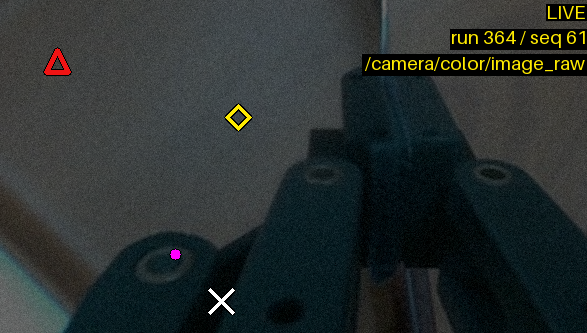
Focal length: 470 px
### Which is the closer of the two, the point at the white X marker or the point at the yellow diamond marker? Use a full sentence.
Out of the point at the white X marker and the point at the yellow diamond marker, closest to the camera is the point at the white X marker.

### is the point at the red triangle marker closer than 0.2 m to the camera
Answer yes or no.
yes

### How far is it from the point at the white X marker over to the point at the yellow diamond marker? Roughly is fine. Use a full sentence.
The Euclidean distance from the point at the white X marker to the point at the yellow diamond marker measures 0.08 m.

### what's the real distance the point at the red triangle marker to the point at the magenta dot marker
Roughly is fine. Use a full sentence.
In the real scene, the point at the red triangle marker and the point at the magenta dot marker are separated by 0.10 m, point to point.

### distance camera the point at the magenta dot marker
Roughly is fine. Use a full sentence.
From where the picture was taken, the point at the magenta dot marker is about 0.07 m away.

